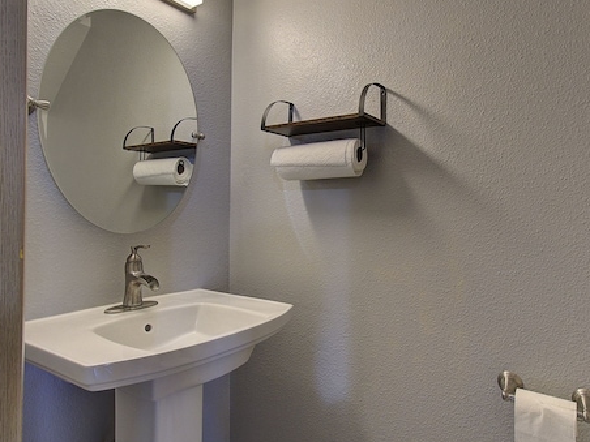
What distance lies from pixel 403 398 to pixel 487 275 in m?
0.47

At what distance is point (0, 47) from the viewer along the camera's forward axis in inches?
15.3

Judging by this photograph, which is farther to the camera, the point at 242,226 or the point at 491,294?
the point at 242,226

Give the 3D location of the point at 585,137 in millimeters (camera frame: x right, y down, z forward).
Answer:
(714, -205, 869)

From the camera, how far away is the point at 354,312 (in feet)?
4.07

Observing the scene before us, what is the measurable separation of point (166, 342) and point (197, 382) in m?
0.32

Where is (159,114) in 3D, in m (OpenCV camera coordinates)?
(-0.46, -0.37, 1.35)

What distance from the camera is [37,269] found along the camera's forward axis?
3.49 feet

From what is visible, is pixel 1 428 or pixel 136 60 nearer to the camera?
pixel 1 428

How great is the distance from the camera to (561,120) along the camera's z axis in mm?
900

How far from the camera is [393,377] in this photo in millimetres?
1153

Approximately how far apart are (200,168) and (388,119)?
74 cm

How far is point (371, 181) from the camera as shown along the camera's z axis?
1208 millimetres

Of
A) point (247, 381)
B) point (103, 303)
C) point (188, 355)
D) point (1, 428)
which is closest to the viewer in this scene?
point (1, 428)

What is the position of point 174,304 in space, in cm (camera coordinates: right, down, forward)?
(-40, 28, 129)

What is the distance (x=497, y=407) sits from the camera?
0.97 m

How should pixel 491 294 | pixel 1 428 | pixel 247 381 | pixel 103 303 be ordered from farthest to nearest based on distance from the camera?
pixel 247 381
pixel 103 303
pixel 491 294
pixel 1 428

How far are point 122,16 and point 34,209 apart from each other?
2.21ft

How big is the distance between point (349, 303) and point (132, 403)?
690 mm

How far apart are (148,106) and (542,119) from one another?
121cm

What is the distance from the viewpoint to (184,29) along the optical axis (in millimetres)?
1442

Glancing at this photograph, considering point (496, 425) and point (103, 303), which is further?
point (103, 303)

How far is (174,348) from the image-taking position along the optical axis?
2.71ft
